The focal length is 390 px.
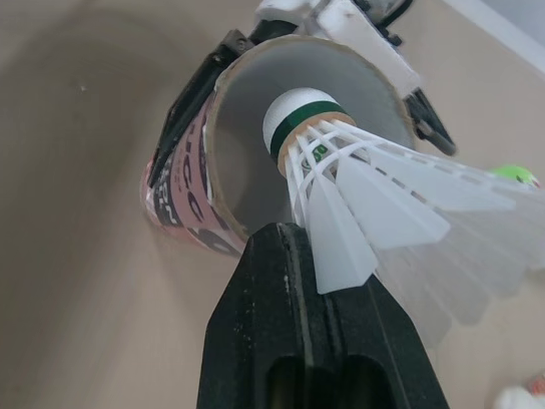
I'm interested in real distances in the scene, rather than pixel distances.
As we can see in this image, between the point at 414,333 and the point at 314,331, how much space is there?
0.055 ft

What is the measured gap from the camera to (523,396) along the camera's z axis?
31.2 cm

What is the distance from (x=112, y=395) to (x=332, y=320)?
0.163m

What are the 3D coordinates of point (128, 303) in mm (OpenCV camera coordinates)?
(-75, 51, 202)

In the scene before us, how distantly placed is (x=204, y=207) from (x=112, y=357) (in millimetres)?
118

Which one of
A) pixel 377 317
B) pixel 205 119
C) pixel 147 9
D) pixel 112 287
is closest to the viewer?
pixel 377 317

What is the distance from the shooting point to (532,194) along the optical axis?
0.081 metres

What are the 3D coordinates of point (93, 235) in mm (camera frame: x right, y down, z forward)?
(-96, 16, 208)

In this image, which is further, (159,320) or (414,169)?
(159,320)

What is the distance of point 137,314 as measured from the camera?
0.664 ft

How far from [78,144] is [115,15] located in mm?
116

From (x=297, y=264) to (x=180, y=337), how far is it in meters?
0.161

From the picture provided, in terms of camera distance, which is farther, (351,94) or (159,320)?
(159,320)

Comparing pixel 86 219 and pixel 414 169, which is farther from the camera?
pixel 86 219

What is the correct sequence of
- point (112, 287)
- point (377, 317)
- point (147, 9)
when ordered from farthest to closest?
point (147, 9), point (112, 287), point (377, 317)

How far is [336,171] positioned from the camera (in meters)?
0.089

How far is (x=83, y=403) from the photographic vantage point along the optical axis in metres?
0.174

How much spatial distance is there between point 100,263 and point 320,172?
15.8 cm

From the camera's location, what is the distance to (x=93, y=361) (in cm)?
18.3

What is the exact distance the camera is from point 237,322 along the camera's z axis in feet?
0.203

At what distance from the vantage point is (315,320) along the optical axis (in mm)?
61

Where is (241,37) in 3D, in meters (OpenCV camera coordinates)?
(-0.014, -0.075, 0.176)

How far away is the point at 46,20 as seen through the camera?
0.826 ft
